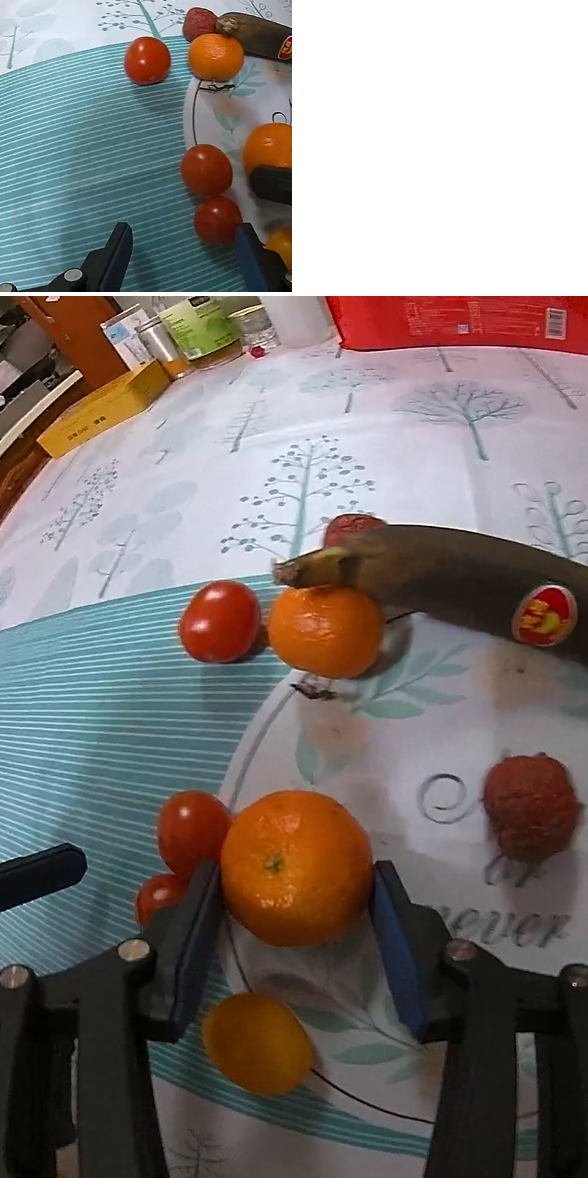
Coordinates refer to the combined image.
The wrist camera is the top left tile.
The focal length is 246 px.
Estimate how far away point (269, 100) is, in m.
0.18
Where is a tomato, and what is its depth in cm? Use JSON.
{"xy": [216, 219], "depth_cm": 12.2}
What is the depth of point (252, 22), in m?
0.15
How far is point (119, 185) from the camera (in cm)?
14.2
